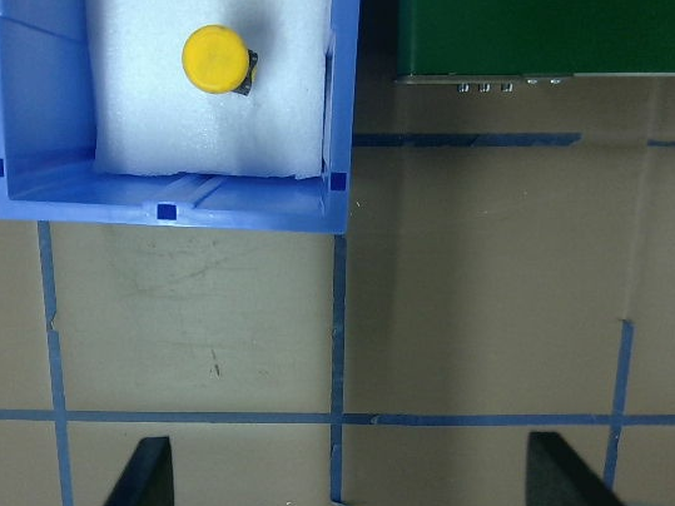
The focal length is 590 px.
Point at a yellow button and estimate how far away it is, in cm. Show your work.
Position in the image: (214, 51)
Opposite edges: (215, 25), (215, 93)
Size in pixels = 93 - 25 = 68 px
True size: about 3.8 cm
Depth = focal length * true size / size in pixels = 590 * 3.8 / 68 = 33.0 cm
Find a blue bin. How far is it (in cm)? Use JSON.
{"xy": [34, 41], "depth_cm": 35.6}
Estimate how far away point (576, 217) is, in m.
0.47
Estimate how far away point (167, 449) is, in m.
0.14
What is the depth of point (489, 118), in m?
0.46
